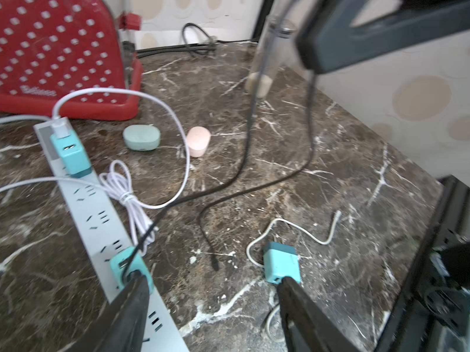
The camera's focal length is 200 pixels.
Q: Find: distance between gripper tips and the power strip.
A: 0.185m
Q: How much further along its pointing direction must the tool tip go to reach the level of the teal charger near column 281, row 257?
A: 0.127m
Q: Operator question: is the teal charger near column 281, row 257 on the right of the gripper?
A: yep
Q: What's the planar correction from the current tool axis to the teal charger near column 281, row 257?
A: right: 0.094m, then down: 0.123m
